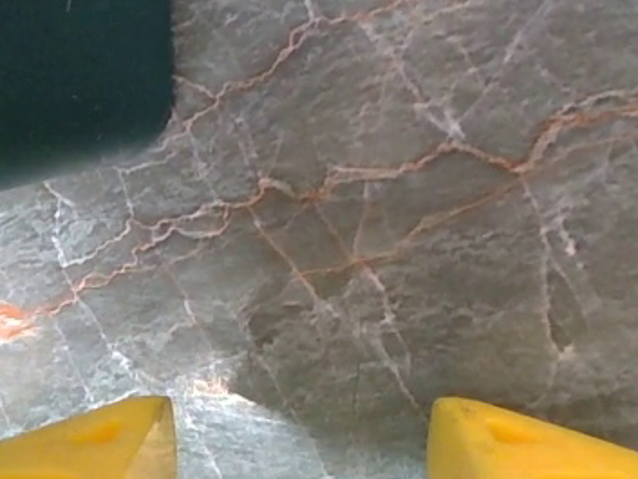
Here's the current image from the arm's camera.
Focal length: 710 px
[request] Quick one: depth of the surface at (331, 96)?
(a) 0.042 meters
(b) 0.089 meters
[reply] (b)
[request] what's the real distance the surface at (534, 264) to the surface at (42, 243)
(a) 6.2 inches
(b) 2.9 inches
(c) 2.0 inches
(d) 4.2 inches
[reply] (b)
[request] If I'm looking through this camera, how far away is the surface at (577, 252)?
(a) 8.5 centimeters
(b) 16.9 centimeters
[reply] (a)
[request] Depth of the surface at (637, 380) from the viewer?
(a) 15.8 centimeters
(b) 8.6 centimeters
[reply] (b)
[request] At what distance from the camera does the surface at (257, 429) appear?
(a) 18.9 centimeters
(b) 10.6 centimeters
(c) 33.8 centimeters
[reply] (b)
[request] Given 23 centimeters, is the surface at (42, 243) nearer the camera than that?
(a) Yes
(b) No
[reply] (a)
